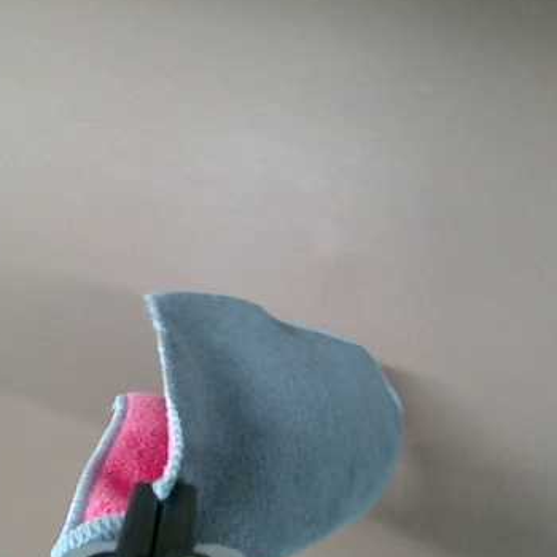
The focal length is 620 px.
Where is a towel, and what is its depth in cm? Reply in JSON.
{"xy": [276, 417], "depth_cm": 19.9}
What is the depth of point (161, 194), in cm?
52.2
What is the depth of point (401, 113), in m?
0.463
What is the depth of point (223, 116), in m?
0.505
